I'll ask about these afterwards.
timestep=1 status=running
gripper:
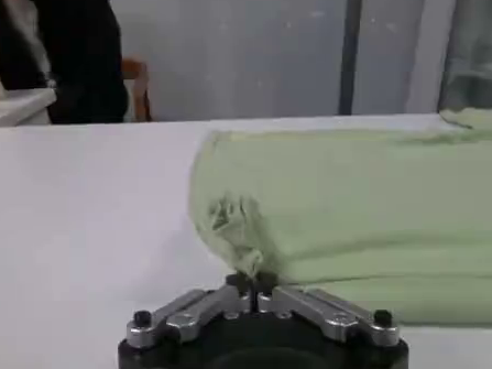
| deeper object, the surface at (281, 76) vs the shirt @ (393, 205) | the surface at (281, 76) |
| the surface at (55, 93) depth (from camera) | 0.8 m |
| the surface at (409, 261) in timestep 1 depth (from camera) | 0.2 m |
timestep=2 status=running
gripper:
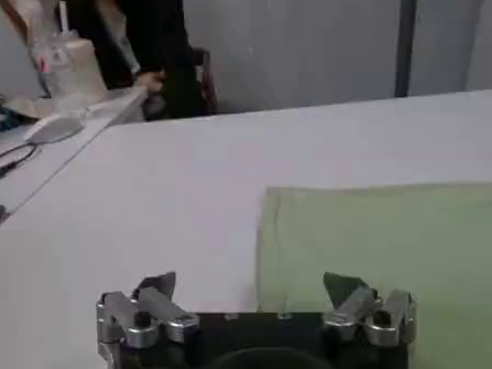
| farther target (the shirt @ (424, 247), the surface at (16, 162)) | the surface at (16, 162) |
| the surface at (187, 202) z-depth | 0.4 m |
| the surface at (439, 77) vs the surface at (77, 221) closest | the surface at (77, 221) |
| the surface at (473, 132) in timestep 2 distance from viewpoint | 0.5 m |
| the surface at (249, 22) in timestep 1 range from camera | 1.6 m |
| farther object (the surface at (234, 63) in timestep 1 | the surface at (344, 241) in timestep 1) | the surface at (234, 63) in timestep 1 |
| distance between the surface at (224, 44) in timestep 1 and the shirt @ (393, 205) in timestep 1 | 1.6 m |
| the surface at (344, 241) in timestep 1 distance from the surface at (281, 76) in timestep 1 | 1.6 m |
